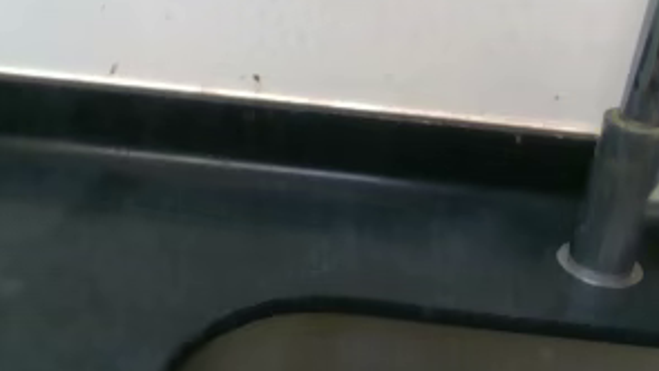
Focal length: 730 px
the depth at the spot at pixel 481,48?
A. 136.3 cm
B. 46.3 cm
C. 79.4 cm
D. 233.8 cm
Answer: B.
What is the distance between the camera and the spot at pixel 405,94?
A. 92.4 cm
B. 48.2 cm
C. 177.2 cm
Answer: B.
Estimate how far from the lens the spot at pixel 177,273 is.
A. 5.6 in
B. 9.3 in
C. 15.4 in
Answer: C.
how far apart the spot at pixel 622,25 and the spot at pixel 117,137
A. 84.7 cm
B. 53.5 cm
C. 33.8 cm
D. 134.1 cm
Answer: C.
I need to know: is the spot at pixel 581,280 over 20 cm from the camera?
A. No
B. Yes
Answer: B.
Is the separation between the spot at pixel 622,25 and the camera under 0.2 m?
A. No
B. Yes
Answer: A.
